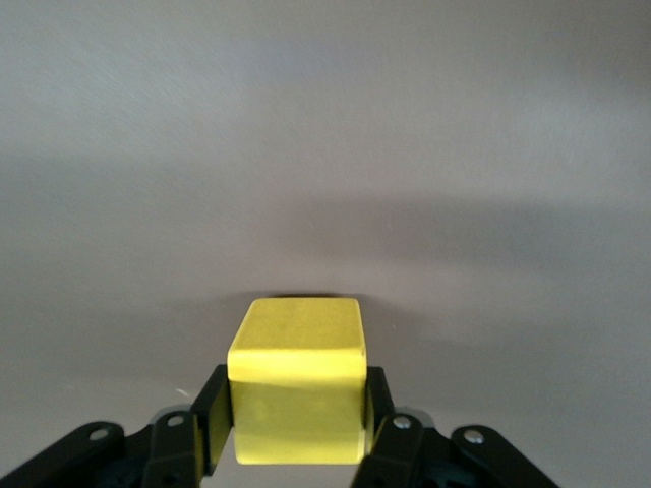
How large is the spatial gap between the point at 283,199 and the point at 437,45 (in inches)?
3.80

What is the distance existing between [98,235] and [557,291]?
0.23 metres

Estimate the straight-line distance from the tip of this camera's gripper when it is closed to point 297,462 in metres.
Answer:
0.03

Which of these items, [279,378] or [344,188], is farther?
[344,188]

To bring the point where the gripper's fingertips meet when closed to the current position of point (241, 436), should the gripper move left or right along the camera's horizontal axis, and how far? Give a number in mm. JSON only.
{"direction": "left", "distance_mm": 21}

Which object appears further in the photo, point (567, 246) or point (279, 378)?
point (567, 246)

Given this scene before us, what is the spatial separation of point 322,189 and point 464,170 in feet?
0.22

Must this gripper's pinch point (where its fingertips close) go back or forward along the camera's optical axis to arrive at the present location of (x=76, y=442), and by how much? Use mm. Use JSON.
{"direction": "back", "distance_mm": 60}

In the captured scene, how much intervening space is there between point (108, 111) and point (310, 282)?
0.401ft

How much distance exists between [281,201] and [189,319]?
0.08m

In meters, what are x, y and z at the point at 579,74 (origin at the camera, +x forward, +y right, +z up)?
(0.172, 0.111, 0.075)

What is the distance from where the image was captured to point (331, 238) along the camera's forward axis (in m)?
0.19

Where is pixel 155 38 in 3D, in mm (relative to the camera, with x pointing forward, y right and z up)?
(170, -75, 90)

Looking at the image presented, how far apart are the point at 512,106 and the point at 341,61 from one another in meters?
0.08

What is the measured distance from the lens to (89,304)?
7.88 inches

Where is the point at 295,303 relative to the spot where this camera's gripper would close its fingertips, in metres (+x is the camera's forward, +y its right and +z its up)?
(0.017, -0.004, 0.033)

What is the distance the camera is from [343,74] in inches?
6.80

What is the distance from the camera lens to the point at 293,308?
0.572 ft

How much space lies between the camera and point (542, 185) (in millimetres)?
184

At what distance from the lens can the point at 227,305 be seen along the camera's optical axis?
0.20 meters

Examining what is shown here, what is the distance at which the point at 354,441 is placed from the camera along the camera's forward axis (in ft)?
0.47

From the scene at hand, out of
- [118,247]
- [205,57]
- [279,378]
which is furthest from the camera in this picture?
[118,247]

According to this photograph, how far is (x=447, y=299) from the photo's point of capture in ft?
0.65

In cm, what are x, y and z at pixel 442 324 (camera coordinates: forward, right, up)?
(20.1, 5.9, -4.1)

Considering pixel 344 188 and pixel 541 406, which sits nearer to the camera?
pixel 344 188

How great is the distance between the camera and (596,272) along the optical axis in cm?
19.4

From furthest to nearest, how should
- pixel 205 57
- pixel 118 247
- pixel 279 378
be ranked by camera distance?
pixel 118 247, pixel 205 57, pixel 279 378
